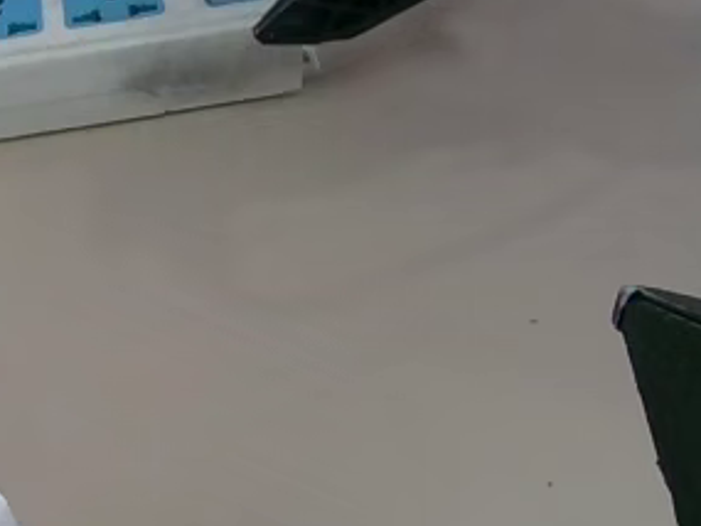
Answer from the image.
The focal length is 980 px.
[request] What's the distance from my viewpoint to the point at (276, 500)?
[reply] roughly 23.0 centimeters
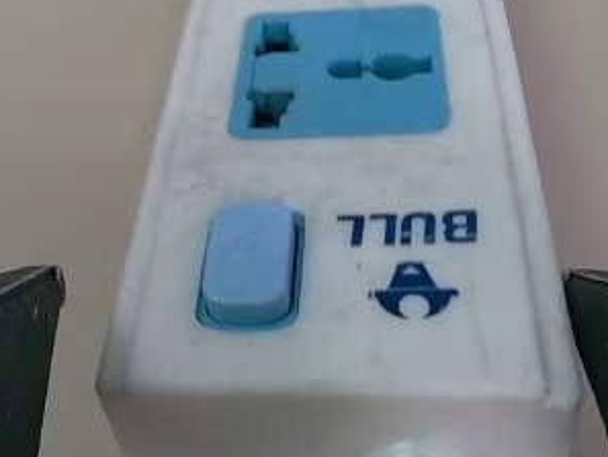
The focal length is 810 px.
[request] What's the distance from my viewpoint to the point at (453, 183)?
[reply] roughly 11.1 centimeters
